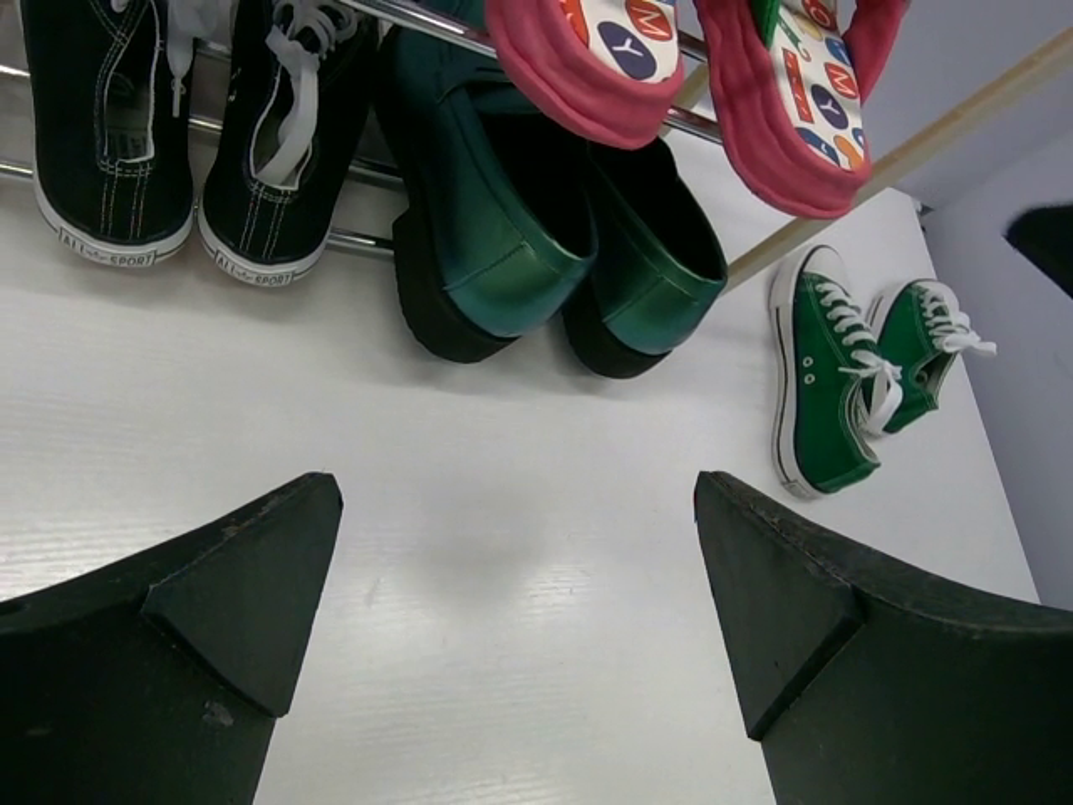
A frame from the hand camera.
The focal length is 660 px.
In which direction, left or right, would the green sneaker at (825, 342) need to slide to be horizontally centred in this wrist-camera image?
left
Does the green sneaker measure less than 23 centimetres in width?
yes
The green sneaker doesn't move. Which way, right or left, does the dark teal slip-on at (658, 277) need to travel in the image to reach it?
right
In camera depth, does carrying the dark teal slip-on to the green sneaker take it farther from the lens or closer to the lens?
farther
